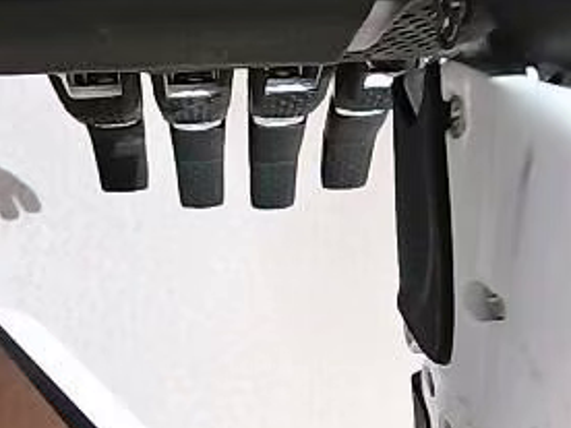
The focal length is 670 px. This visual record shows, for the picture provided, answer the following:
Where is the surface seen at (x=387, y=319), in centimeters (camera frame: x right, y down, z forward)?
(13.0, 13.4, 86.5)

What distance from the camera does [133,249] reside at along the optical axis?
63.2 centimetres

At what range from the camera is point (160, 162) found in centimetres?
65.5

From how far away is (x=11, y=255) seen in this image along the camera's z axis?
550 mm

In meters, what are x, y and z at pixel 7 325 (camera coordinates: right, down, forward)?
(-0.236, 0.094, 0.546)

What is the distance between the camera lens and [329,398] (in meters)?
0.80

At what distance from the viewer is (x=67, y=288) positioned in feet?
1.91

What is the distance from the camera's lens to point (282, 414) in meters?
0.75

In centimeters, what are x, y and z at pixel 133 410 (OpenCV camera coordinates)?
(-14.6, 18.8, 62.5)

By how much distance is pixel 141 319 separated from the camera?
63.4 centimetres

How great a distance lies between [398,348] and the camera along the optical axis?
87.6 cm

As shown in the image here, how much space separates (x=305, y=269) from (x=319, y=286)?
0.03 metres

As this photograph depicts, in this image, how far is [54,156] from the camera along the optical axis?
579mm
